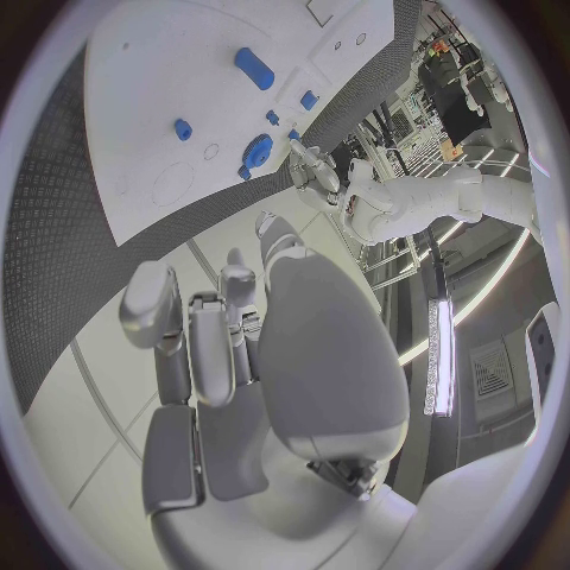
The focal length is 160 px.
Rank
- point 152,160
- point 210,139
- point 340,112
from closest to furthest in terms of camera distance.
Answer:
1. point 152,160
2. point 210,139
3. point 340,112

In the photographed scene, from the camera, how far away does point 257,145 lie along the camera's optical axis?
23.2cm

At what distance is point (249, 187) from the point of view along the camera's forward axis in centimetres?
39.6

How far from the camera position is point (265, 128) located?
0.728 feet

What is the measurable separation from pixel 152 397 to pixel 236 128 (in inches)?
58.52

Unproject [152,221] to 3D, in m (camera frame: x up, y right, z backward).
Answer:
(0.077, -0.193, -0.193)

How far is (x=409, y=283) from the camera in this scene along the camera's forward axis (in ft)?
7.456

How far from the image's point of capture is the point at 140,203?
147mm

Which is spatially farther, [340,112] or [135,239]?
[340,112]

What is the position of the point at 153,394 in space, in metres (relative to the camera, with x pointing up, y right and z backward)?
(-0.698, -0.989, -0.924)

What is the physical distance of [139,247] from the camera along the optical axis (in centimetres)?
21.2

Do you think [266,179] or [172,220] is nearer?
[172,220]

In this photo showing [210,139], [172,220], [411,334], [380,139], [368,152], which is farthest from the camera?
[411,334]

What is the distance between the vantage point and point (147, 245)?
0.229 m

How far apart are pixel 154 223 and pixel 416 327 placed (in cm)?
297.0

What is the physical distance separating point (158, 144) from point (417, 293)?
3.148 m

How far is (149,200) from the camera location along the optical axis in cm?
15.6

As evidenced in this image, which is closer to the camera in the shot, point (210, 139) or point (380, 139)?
point (210, 139)

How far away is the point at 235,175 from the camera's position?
287 mm

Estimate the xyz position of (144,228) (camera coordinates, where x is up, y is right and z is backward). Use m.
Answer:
(0.068, -0.204, -0.187)

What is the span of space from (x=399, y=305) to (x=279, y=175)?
279.5 centimetres

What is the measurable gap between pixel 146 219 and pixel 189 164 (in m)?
0.089

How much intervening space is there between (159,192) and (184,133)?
103mm
